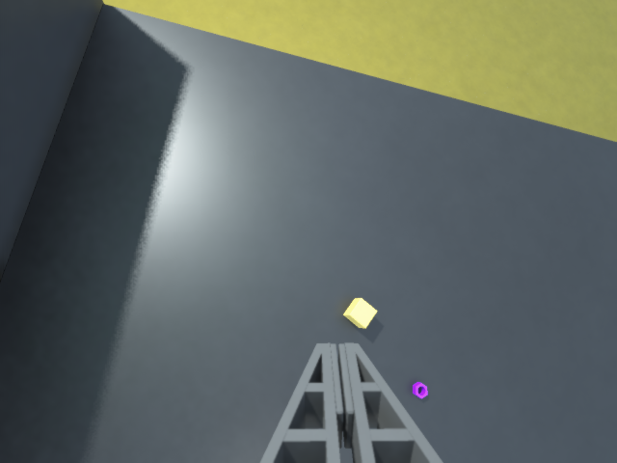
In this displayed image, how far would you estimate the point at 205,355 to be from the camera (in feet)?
1.28

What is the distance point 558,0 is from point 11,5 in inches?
107.54

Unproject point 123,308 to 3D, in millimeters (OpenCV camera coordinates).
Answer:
(-213, 88, 383)

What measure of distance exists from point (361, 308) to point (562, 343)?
329 millimetres

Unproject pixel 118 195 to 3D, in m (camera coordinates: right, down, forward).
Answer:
(-0.236, -0.045, 0.411)

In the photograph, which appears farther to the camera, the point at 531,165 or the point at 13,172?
the point at 531,165

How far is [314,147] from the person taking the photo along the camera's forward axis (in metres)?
0.48

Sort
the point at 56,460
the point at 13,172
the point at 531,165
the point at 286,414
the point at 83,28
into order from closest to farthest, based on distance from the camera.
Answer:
the point at 286,414
the point at 56,460
the point at 13,172
the point at 83,28
the point at 531,165

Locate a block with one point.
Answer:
[360, 313]

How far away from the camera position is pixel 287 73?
0.51m

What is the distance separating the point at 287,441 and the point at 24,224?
441 millimetres

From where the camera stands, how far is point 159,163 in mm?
431

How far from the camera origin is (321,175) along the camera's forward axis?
1.563ft

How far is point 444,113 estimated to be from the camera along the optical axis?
1.806 ft

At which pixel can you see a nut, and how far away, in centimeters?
(423,391), 42.9 centimeters

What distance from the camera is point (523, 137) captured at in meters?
0.57

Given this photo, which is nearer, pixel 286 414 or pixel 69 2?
pixel 286 414

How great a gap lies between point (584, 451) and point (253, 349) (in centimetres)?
48.2

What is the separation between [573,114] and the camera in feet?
5.91
